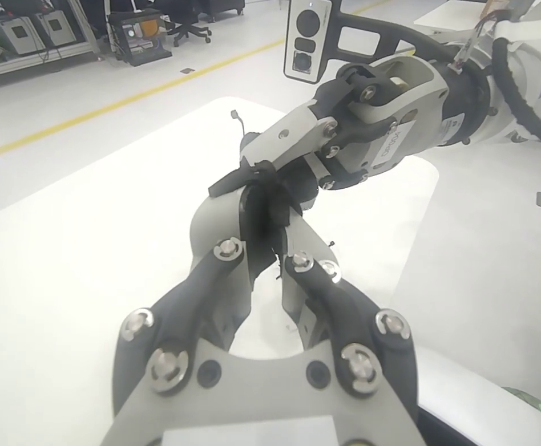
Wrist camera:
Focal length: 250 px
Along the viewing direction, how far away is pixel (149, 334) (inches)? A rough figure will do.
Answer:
Roughly 3 in from the viewpoint.
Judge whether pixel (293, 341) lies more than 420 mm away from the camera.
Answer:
no
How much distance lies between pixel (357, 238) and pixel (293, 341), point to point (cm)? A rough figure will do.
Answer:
Just about 18 cm.
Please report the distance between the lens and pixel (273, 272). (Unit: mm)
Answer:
Looks like 364 mm.
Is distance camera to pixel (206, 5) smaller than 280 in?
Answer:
yes
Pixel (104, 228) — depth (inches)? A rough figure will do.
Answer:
Roughly 16 in.
